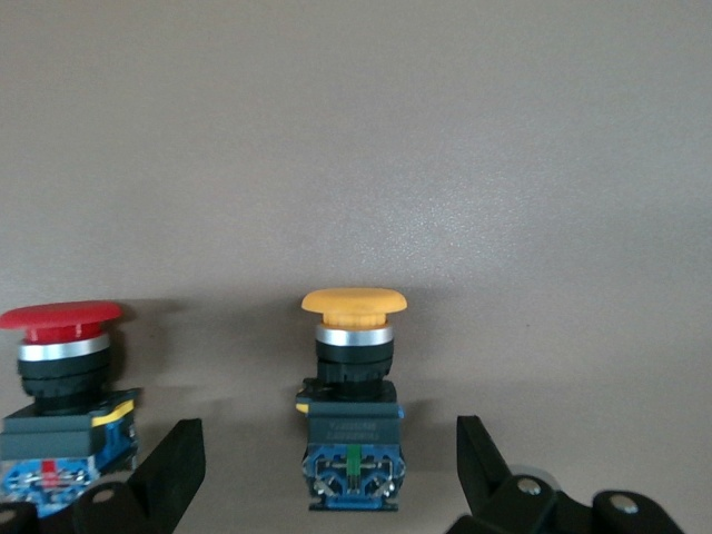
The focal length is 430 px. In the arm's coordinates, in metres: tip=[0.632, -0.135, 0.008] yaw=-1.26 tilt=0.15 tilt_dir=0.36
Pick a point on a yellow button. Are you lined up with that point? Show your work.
Yellow button: at (354, 308)
Where the gripper would land: (330, 425)
Error right in the picture ≈ 0.010 m
Error up in the picture ≈ 0.044 m
Picture right, in the arm's axes = (cos(yaw), sin(yaw)) = (cos(-1.26), sin(-1.26)) = (0.306, -0.952)
Picture up, in the arm's axes = (-sin(yaw), cos(yaw)) = (0.952, 0.306)
Move = error right * picture right + error up * picture up = 0.010 * (0.306, -0.952) + 0.044 * (0.952, 0.306) = (0.045, 0.004) m
New position = tip + move = (0.632, -0.135) + (0.045, 0.004) = (0.677, -0.131) m
Length of the move = sqrt(0.045^2 + 0.004^2) = 0.045 m
Lined up (within 0.02 m)? 0.045 >= 0.02, so no
